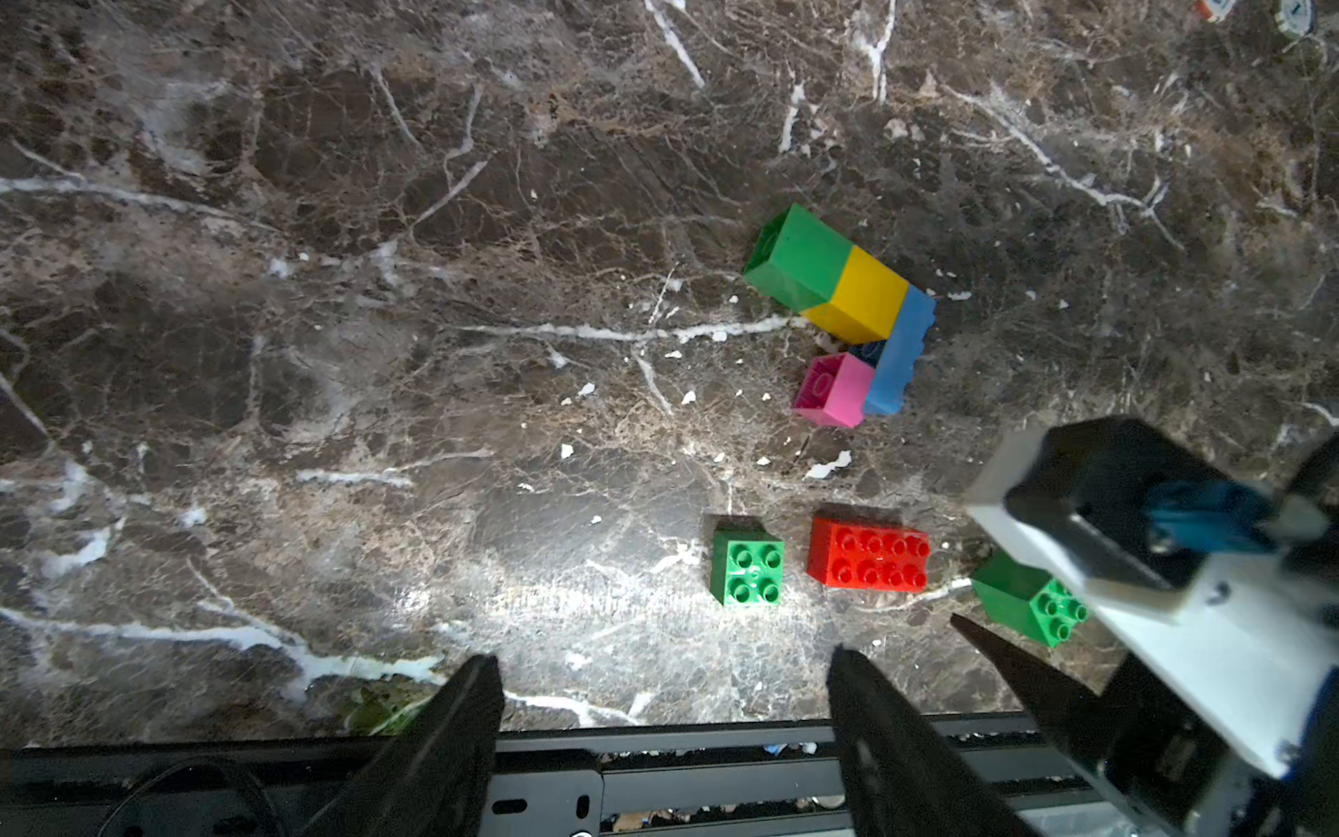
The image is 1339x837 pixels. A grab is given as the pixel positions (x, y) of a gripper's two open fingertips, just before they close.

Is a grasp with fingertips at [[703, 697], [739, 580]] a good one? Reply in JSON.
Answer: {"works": false, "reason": "finger_hits_object"}

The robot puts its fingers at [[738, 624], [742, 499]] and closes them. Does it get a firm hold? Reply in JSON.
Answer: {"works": true}

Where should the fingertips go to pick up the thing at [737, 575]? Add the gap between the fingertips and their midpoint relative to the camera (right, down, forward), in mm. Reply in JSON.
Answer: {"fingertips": [[694, 563], [787, 561]], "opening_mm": 54, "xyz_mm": [46, 79, 252]}

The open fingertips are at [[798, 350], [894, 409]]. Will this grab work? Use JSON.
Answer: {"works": true}

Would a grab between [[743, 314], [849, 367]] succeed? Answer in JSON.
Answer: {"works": false, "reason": "finger_hits_object"}

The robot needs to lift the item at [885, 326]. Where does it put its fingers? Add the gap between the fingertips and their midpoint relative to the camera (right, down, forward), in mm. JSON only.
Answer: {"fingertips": [[791, 347], [874, 250]], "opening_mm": 75, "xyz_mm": [99, -57, 261]}

